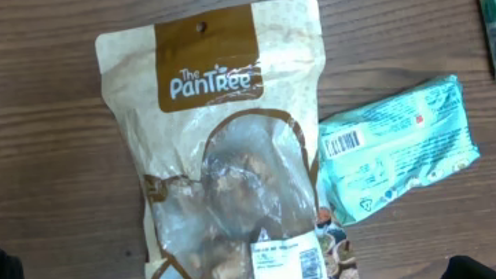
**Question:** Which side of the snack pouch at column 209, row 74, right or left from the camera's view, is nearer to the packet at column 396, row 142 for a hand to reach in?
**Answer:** right

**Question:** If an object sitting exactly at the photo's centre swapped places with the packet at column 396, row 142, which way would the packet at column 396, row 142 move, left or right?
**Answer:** left

